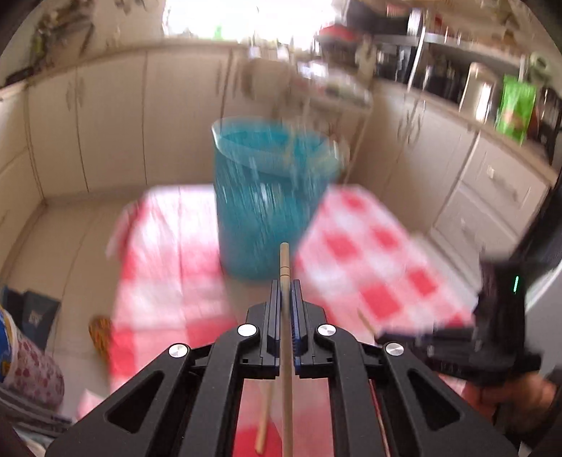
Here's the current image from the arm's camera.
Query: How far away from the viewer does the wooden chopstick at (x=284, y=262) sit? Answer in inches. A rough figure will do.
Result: 5 in
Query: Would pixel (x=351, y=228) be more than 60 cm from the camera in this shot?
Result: no
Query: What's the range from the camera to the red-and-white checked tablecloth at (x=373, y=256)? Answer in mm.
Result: 349 mm
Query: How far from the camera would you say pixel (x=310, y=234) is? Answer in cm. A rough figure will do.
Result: 36 cm
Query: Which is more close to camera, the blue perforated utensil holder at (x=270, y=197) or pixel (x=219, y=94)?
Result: the blue perforated utensil holder at (x=270, y=197)
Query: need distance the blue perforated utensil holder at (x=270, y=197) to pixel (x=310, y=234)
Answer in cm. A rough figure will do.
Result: 20 cm
